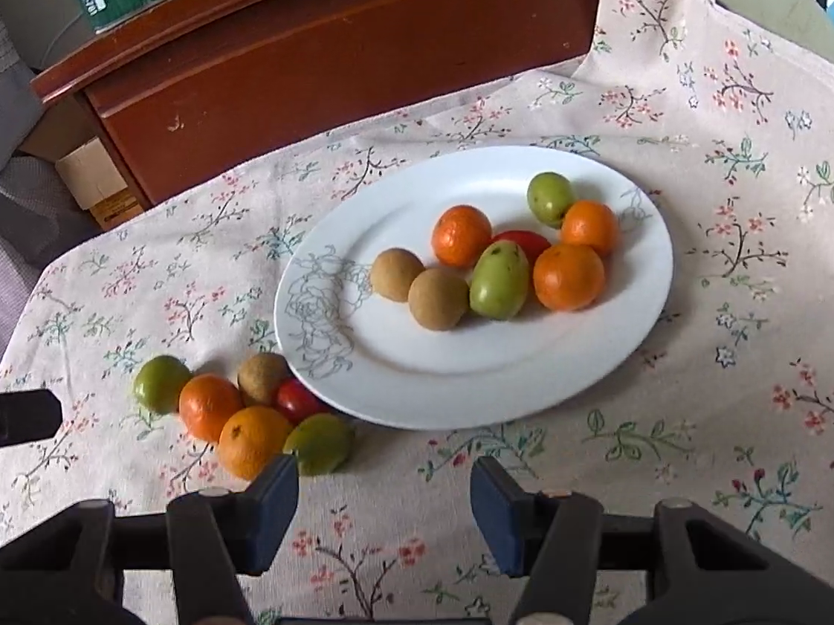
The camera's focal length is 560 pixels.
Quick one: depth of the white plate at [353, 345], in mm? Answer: 268 mm
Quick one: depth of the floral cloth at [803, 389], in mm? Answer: 179 mm
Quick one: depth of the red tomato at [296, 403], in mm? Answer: 246 mm
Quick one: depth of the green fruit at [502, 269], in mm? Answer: 239 mm
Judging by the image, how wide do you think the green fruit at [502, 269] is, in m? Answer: 0.026 m
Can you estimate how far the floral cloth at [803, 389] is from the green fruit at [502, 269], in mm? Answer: 145 mm
